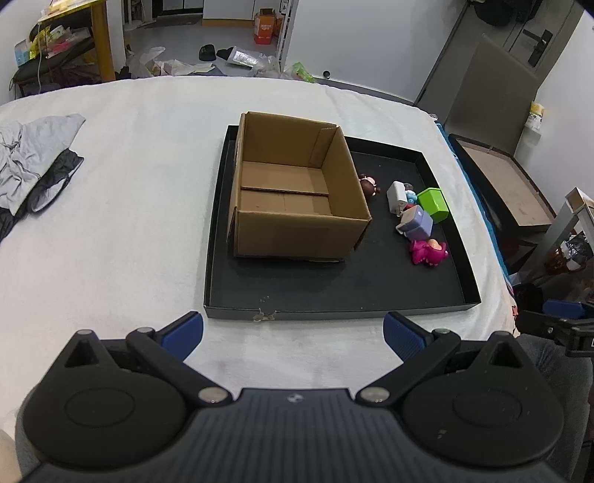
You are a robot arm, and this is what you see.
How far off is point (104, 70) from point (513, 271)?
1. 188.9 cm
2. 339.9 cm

1.

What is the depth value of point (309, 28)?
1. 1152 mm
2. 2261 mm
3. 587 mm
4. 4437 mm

1.

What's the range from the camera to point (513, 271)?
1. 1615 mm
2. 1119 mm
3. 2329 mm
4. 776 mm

4.

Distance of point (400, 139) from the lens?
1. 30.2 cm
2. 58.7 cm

2.

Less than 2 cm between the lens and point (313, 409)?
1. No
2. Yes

1.

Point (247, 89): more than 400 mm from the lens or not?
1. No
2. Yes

2.

